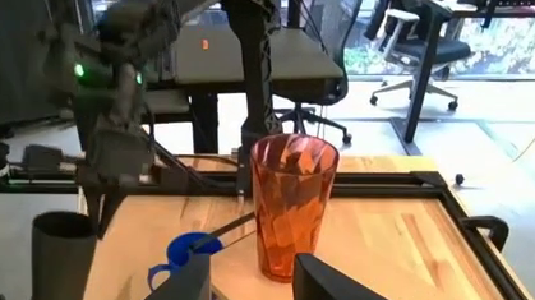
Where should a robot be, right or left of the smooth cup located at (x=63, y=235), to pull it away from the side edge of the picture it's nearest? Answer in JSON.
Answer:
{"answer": "right"}
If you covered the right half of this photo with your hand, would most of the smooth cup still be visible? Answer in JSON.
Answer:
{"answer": "yes"}
